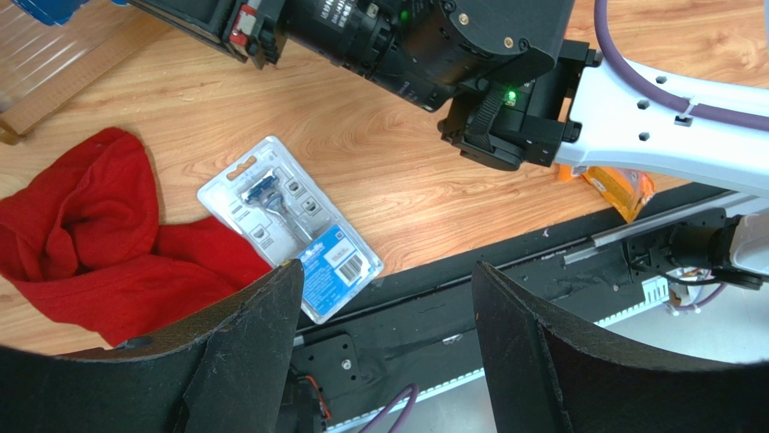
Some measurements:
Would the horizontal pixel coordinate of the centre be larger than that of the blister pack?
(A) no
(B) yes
(B) yes
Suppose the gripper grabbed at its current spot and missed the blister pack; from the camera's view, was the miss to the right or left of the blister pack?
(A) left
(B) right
(B) right
